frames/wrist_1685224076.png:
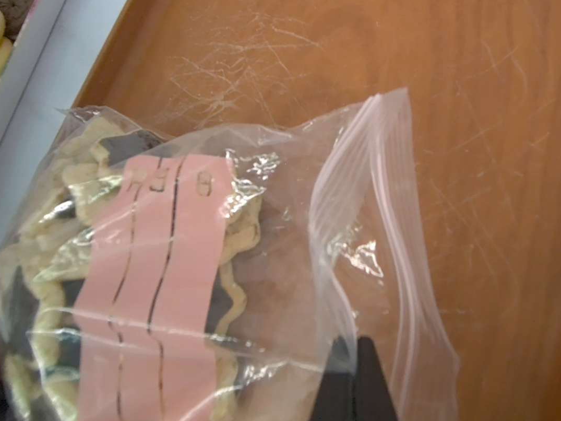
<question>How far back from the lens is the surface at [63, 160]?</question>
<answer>5.4 inches</answer>
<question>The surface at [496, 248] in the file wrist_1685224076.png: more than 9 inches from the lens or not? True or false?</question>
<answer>false</answer>
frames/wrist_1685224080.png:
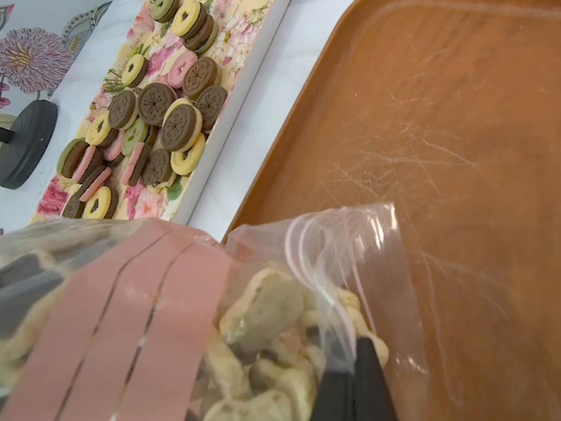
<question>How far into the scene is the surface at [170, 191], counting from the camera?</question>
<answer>10.2 inches</answer>
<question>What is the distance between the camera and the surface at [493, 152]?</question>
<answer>4.6 inches</answer>
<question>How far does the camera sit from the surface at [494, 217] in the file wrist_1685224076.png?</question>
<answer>4.3 inches</answer>
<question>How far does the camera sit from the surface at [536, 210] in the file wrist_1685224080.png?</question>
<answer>4.1 inches</answer>
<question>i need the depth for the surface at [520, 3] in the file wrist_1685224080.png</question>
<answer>4.7 inches</answer>
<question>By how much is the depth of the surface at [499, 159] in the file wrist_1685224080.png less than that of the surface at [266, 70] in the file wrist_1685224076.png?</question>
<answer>1.5 inches</answer>
